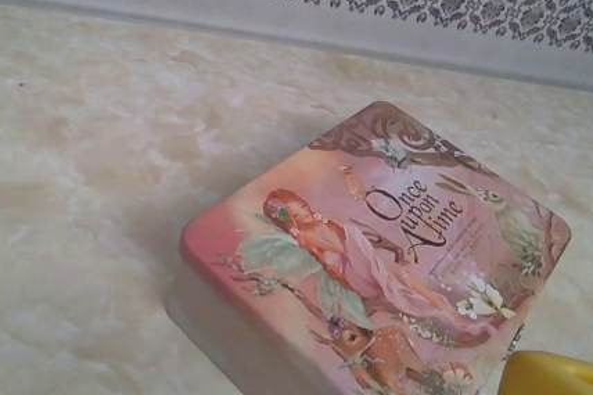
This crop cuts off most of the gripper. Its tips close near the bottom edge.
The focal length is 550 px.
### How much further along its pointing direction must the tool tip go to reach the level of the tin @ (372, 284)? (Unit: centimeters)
19.3 cm

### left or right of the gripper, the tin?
right

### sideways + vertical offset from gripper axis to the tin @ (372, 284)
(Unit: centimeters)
right by 8.5 cm, down by 12.6 cm

